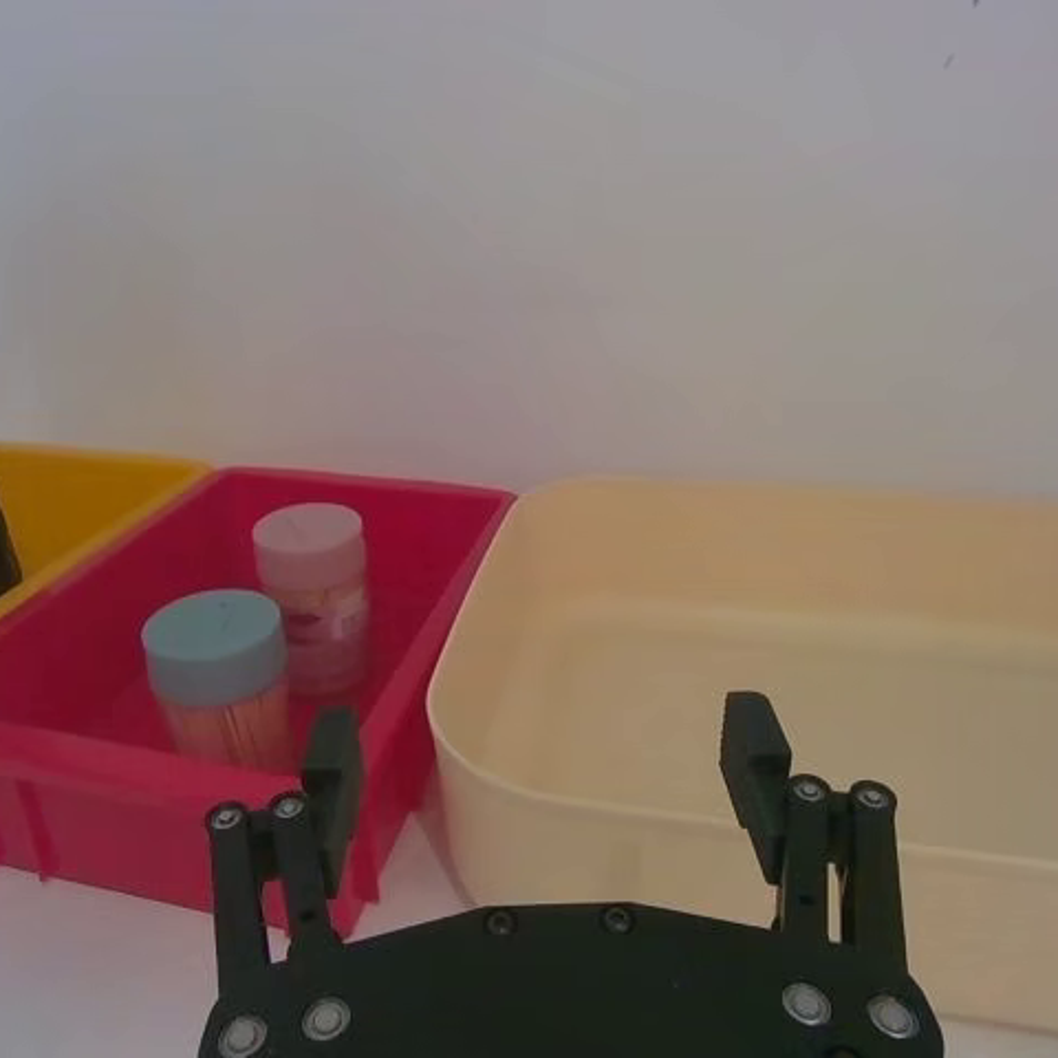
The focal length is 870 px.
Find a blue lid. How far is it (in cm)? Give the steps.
Position in the image: (214, 644)
Edges: (146, 659), (284, 638)
Size in pixels = √((284 − 146)² + (659 − 638)²) = 140 px
Physical size ≈ 4.7 cm
Distance from the camera = focal length × physical size ÷ size in pixels = 870 × 4.7 ÷ 140 = 29.2 cm
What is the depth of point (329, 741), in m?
0.159
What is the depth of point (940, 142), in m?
0.400
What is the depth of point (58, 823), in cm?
29.2
